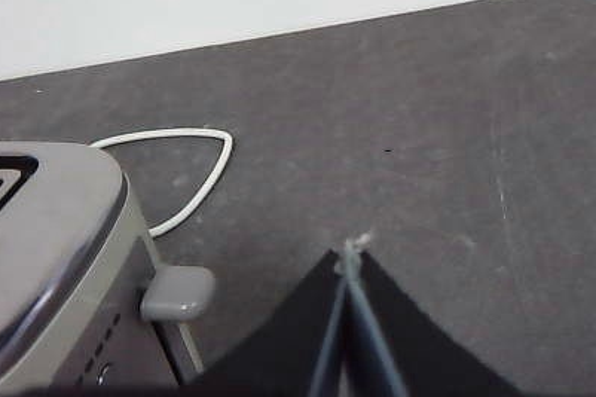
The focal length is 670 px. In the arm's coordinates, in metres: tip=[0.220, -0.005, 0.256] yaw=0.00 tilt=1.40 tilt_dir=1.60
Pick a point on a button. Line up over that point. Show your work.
Button: at (177, 293)
Going straight down, the gripper lands: below the picture
Offset right in the picture ≈ -0.094 m
Offset up in the picture ≈ 0.116 m
Picture right, in the arm's axes = (cos(yaw), sin(yaw)) = (cos(0.00), sin(0.00)) = (1.000, 0.000)
Picture up, in the arm's axes = (-sin(yaw), cos(yaw)) = (0.000, 1.000)
Move = offset right × picture right + offset up × picture up = -0.094 × (1.000, 0.000) + 0.116 × (0.000, 1.000) = (-0.094, 0.116) m
New position = tip + move = (0.220, -0.005) + (-0.094, 0.116) = (0.126, 0.111) m
Distance to move = √((-0.094)² + 0.116²) = 0.149 m
Lined up before moving (within 0.02 m)? 0.149 ≥ 0.02, so no
